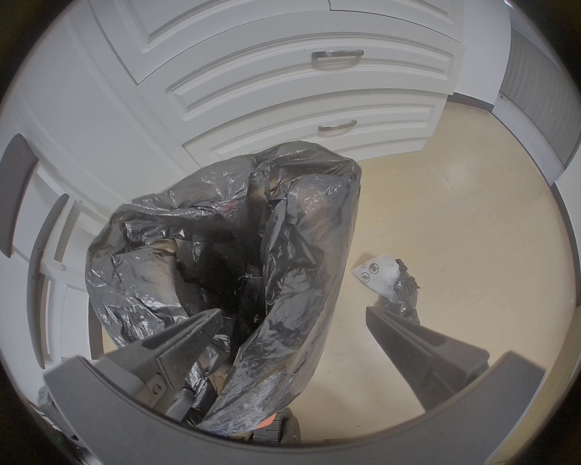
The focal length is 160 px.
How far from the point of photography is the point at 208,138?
0.325 meters

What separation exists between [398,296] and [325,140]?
17.03 inches

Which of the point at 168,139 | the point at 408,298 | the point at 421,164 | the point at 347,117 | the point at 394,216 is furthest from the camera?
the point at 421,164

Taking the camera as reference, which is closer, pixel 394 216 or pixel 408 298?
pixel 408 298

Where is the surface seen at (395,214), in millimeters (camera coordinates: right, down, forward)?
(307, -54, 409)

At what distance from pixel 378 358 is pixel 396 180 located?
52.3cm

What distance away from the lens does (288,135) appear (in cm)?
37.3

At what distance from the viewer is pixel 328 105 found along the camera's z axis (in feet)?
1.014

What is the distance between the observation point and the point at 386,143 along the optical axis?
43.8 cm

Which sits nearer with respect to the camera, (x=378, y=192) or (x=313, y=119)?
(x=313, y=119)

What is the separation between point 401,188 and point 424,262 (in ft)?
0.805

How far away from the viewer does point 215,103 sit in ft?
0.824

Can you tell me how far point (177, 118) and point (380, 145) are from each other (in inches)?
23.24

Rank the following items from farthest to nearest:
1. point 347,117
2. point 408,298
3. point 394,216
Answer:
1. point 394,216
2. point 347,117
3. point 408,298

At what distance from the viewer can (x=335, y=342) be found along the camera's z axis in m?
0.312

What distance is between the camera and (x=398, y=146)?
45.7cm

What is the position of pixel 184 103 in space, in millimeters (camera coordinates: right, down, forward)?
(-222, -269, 227)

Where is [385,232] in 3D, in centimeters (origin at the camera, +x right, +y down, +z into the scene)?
(26.2, -0.2, 39.5)

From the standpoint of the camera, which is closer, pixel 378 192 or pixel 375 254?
pixel 375 254

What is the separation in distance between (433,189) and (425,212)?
0.115m

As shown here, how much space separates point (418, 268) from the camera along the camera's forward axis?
0.335m

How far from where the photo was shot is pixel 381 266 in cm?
29.7

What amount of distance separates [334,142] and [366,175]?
0.160m
